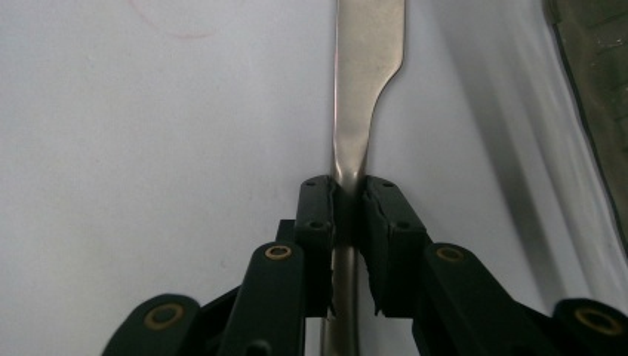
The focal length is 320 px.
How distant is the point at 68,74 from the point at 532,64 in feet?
0.469

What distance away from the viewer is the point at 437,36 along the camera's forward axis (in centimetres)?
9.7

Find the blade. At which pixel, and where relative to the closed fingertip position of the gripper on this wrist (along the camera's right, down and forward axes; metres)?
(368, 73), offset (0.007, -0.036, -0.022)

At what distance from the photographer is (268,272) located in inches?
2.40

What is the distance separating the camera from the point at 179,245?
0.352ft

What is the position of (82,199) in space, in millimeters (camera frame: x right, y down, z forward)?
(-76, 7, 105)

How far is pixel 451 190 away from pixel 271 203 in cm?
5.8

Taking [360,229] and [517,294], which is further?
[517,294]

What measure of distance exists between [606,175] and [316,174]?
92 millimetres

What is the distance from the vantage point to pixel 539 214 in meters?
0.104

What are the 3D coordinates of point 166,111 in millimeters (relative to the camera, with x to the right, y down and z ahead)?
(-46, -21, 101)

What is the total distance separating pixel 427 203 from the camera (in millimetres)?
104

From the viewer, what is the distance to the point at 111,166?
104 mm

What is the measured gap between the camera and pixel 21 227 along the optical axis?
0.107m

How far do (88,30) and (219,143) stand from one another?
5.2cm

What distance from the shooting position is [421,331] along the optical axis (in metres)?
0.066
